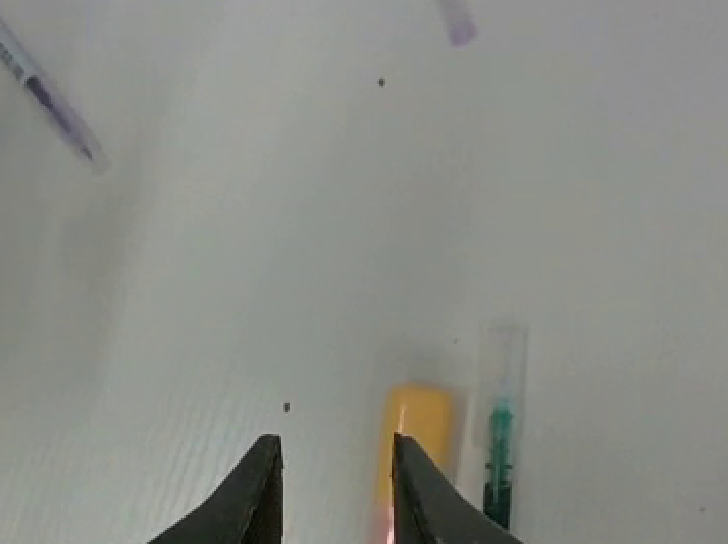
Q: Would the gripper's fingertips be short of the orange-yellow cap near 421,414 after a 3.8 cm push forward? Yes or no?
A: Yes.
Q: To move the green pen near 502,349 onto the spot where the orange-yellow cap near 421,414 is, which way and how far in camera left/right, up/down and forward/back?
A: 3.2 cm to the left, 2.3 cm down and 1.6 cm back.
